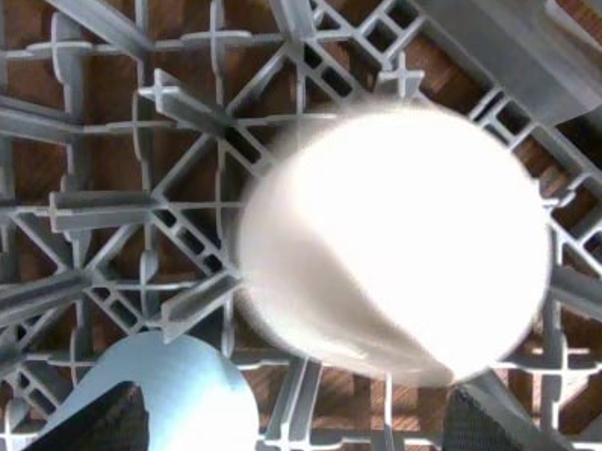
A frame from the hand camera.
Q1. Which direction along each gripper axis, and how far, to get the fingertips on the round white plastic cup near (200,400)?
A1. The gripper should go 3.5 centimeters left, 5.8 centimeters down and 6.4 centimeters forward.

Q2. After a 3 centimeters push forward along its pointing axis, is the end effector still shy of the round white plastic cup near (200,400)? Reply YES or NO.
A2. YES

